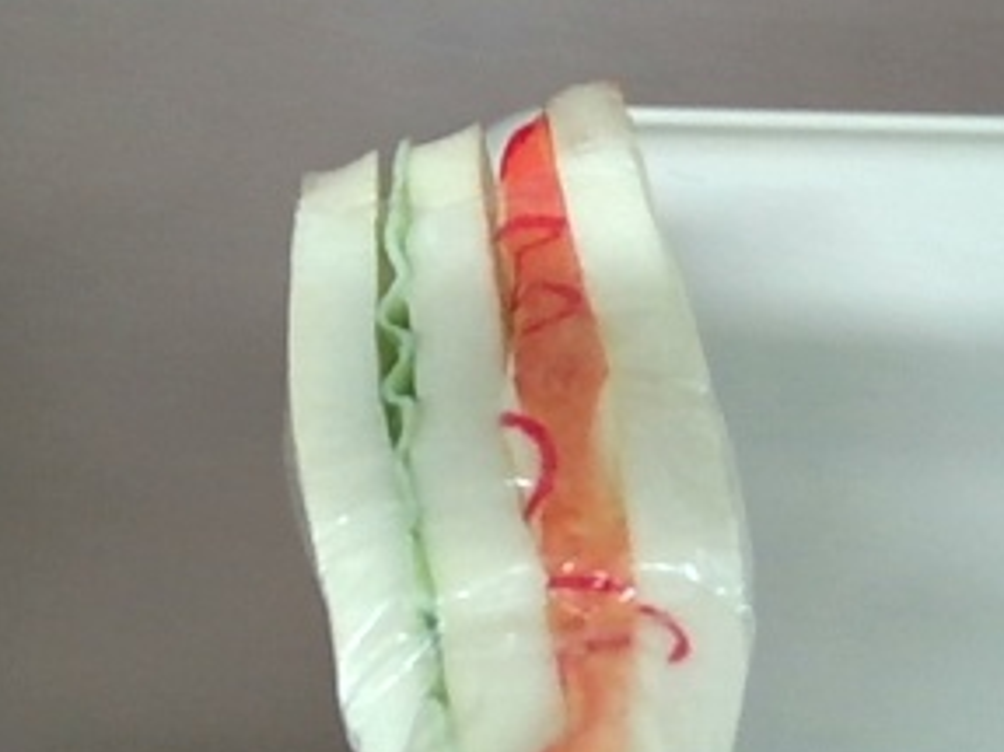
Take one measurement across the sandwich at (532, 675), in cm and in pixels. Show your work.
Actual size: about 4.5 cm
Edge pixels: (341, 706), (749, 641)
Size in the image = sqrt((749 - 341)^2 + (706 - 641)^2) = 413 px
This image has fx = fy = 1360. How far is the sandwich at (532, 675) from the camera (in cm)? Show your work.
Depth = focal length * actual size / size in the image = 1360 * 4.5 / 413 = 14.8 cm
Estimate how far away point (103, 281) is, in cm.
30.7
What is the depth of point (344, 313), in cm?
16.9
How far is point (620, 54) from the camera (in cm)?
29.5
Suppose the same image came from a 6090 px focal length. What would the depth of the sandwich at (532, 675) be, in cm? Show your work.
Depth = focal length * actual size / size in the image = 6090 * 4.5 / 413 = 66.4 cm
